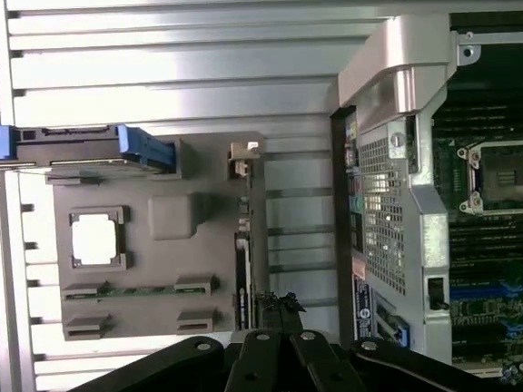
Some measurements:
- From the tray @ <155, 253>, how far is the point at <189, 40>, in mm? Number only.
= 226
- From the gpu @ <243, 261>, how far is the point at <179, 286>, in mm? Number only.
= 94
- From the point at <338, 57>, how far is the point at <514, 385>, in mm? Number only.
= 391
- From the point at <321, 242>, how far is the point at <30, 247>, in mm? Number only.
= 309
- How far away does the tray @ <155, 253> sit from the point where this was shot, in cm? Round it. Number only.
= 37
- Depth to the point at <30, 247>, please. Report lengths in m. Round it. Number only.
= 0.37
